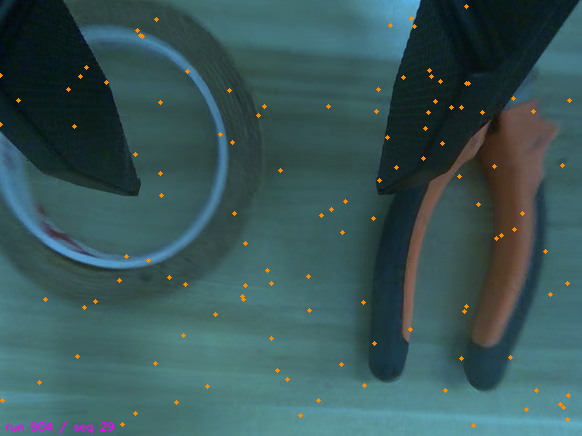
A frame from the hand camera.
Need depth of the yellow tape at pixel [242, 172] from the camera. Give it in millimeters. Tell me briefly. Roughly 126mm.
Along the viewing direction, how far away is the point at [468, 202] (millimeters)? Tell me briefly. Somewhere near 127mm.
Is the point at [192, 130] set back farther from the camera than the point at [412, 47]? yep
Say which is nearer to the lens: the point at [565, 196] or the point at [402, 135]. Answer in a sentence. That's the point at [402, 135].
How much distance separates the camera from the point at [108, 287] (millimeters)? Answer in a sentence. The point at [108, 287] sits about 137mm away.
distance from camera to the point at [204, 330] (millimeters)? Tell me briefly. Close to 141mm.
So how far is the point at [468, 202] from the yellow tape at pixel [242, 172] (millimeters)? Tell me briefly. About 81mm.
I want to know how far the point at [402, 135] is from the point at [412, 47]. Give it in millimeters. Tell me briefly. Looks like 18mm.
